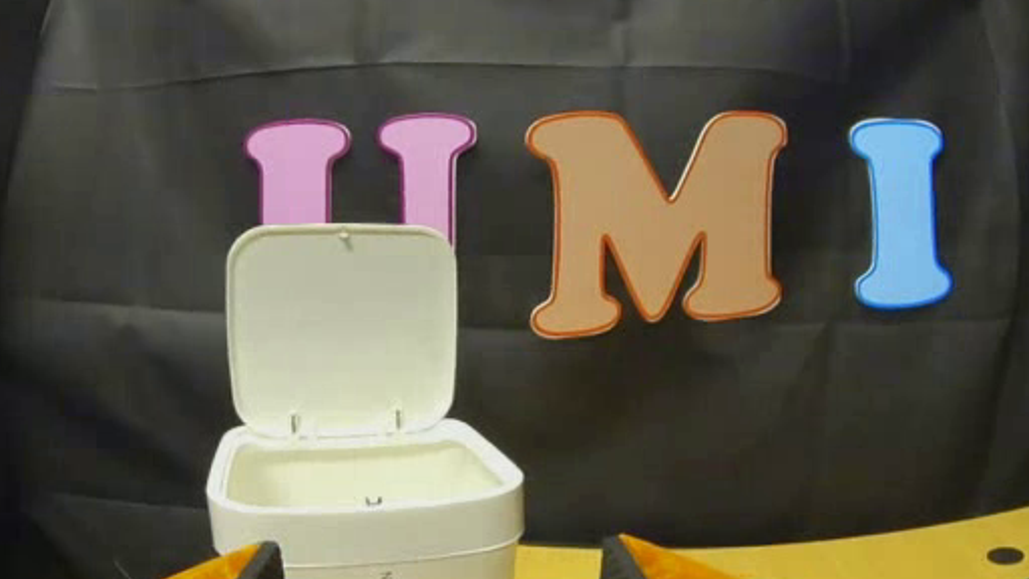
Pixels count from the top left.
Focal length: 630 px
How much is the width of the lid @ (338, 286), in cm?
Probably around 18.9 cm.
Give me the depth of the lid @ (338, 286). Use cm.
Estimated at 50.2 cm.
